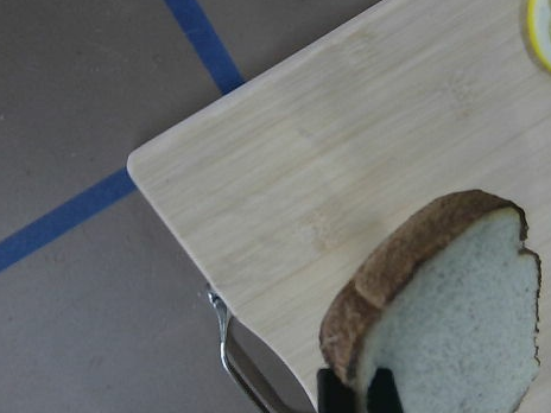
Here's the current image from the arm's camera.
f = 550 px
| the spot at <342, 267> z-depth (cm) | 22.7 |
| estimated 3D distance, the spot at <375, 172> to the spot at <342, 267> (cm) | 4.2 |
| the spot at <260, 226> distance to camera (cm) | 21.6 |
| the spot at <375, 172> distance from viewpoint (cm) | 21.6 |
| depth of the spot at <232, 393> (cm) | 25.9 |
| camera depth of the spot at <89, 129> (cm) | 20.8 |
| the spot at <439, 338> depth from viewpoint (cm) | 17.3 |
